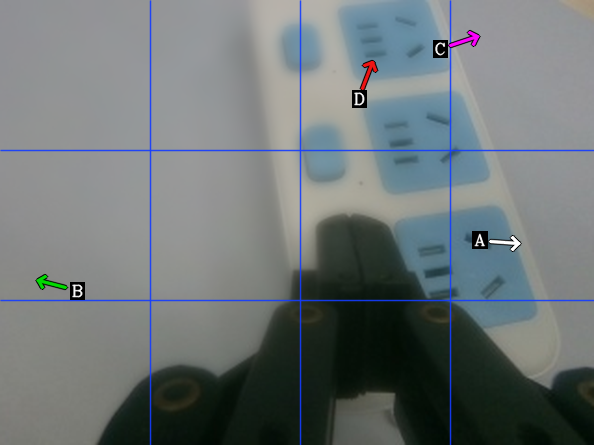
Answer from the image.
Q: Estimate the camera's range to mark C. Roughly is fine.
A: about 7 inches
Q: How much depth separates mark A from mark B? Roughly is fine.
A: about 1 inch
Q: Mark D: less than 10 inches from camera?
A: yes
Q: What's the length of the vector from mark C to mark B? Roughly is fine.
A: about 8 inches
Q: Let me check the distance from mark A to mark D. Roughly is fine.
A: about 3 inches
